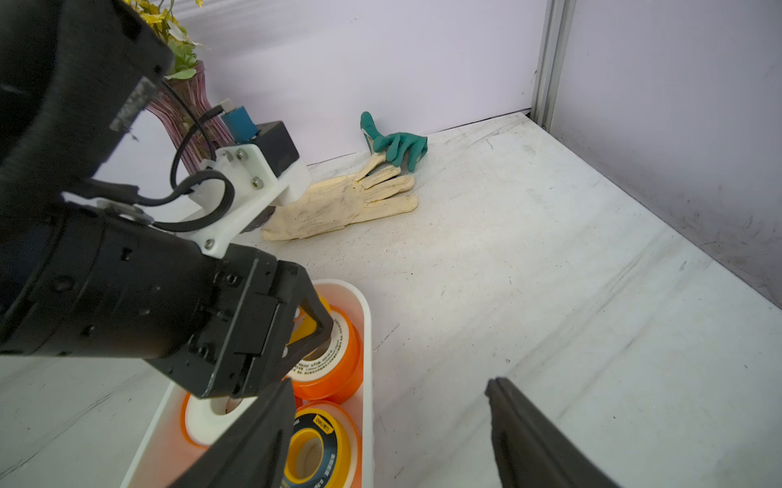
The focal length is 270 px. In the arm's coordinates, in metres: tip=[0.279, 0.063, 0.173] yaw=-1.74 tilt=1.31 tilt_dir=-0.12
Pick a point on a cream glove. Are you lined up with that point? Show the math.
Cream glove: pixel (339, 202)
Where the gripper would land if lowered vertically: (432, 485)
Gap right in the picture ~ -0.110 m
Gap up in the picture ~ 0.333 m
Picture right, in the arm's axes = (cos(yaw), sin(yaw)) = (cos(-1.74), sin(-1.74)) = (-0.168, -0.986)
Picture up, in the arm's axes = (-sin(yaw), cos(yaw)) = (0.986, -0.168)
Move = gap right * picture right + gap up * picture up = -0.110 * (-0.168, -0.986) + 0.333 * (0.986, -0.168) = (0.347, 0.053) m
New position = tip + move = (0.279, 0.063) + (0.347, 0.053) = (0.626, 0.116) m
Distance to move = sqrt(0.347**2 + 0.053**2) = 0.351 m
Lined up (within 0.02 m)? 0.351 >= 0.02, so no
